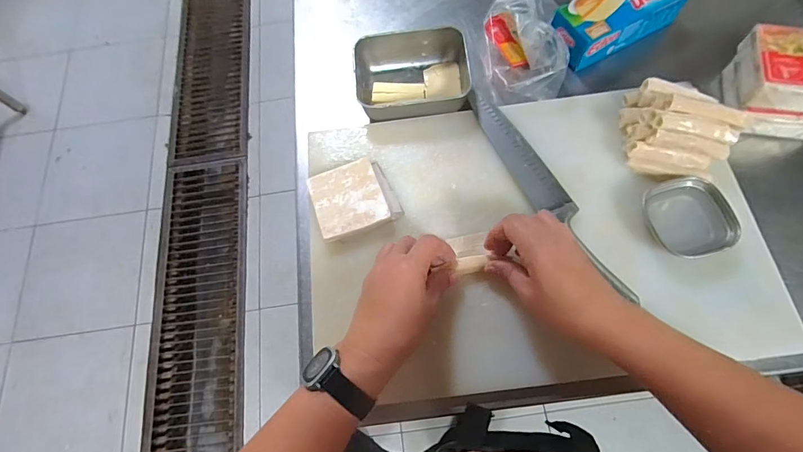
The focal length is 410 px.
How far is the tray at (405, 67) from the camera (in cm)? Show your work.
Edges: (354, 72), (471, 73)
Actual span ≈ 14.3 cm
Apparent span = √((471 − 354)² + (73 − 72)²) = 117 px
Distance = focal length × actual span / apparent span = 410 × 14.3 / 117 = 50.1 cm
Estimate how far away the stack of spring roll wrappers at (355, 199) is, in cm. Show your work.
Edges: (314, 212), (389, 184)
Actual span ≈ 8.7 cm
Apparent span = √((389 − 314)² + (212 − 184)²) = 80 px
Distance = focal length × actual span / apparent span = 410 × 8.7 / 80 = 44.6 cm
